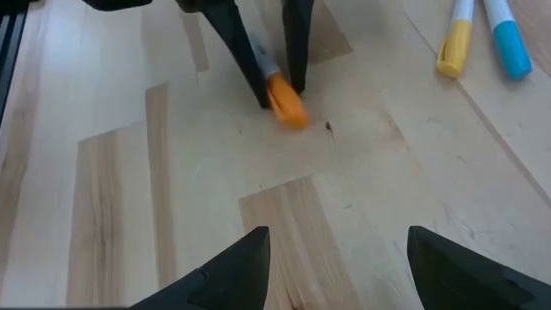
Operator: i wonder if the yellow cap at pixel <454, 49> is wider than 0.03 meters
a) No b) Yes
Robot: a
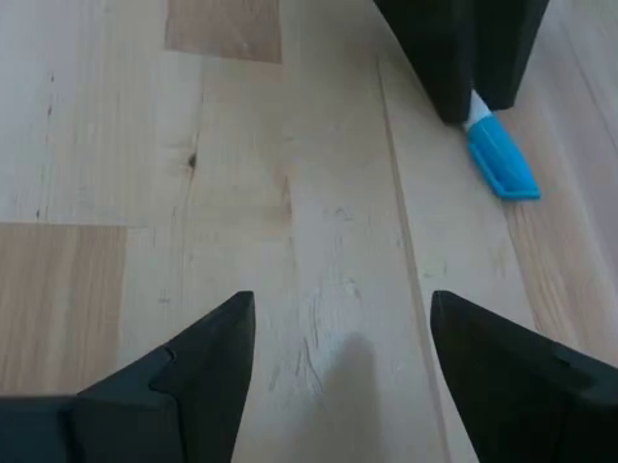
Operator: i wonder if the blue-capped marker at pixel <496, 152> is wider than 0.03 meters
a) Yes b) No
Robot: b
